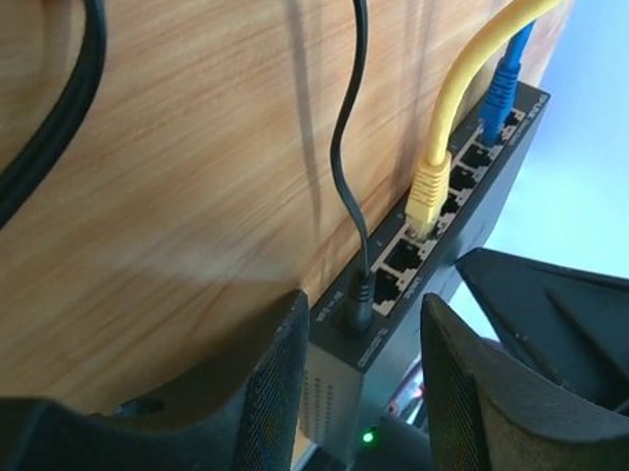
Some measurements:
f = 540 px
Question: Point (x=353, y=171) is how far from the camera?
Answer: 141 millimeters.

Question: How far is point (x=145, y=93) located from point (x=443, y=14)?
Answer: 101 millimeters.

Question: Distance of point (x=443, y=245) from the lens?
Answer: 182 millimeters.

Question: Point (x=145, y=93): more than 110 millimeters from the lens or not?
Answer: No.

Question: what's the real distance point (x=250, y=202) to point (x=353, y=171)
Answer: 46 millimeters.

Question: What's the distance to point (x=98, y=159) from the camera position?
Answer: 66 millimeters.

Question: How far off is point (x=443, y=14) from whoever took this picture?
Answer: 140 millimeters.

